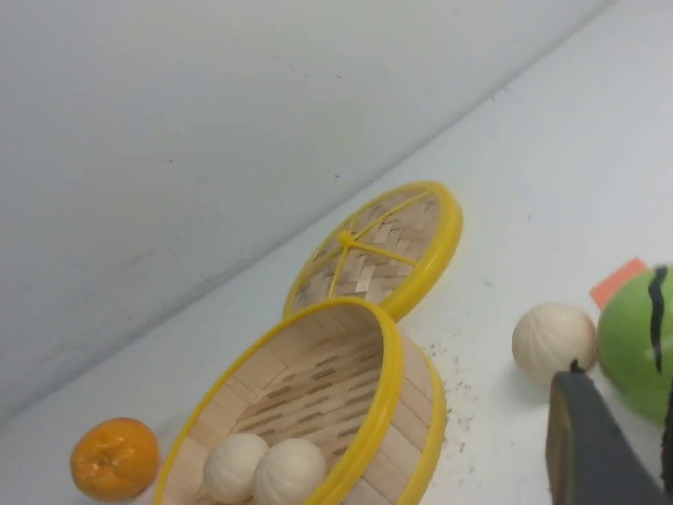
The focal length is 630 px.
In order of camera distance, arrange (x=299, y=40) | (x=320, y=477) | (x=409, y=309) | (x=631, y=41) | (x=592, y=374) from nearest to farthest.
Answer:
(x=592, y=374) < (x=320, y=477) < (x=409, y=309) < (x=631, y=41) < (x=299, y=40)

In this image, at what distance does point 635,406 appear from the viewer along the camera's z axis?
11.75 inches

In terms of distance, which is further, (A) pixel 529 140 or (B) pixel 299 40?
(B) pixel 299 40

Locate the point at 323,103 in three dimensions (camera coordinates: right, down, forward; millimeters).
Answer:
(-15, -179, 771)

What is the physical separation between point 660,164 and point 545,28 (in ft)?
1.076

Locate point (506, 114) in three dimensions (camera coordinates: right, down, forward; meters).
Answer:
(0.187, -0.152, 0.695)

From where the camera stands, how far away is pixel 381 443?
1.260 ft

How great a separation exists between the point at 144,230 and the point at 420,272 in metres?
0.454

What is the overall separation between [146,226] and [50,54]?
234mm

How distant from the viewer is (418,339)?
518 millimetres

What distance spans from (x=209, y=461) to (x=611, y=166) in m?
0.386

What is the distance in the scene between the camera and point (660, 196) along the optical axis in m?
0.435

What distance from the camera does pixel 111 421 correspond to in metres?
0.645

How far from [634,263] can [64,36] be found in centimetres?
63.1

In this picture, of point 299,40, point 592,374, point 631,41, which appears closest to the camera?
point 592,374

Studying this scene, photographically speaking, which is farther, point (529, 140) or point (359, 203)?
point (359, 203)

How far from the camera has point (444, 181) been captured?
0.687 metres

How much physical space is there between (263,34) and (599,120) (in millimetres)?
381

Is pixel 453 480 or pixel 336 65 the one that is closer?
pixel 453 480

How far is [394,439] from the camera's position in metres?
0.392

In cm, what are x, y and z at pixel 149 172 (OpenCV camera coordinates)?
(-23.3, -10.0, 81.7)

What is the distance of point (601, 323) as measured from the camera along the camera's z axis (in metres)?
0.308

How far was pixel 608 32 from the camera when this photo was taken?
662 millimetres
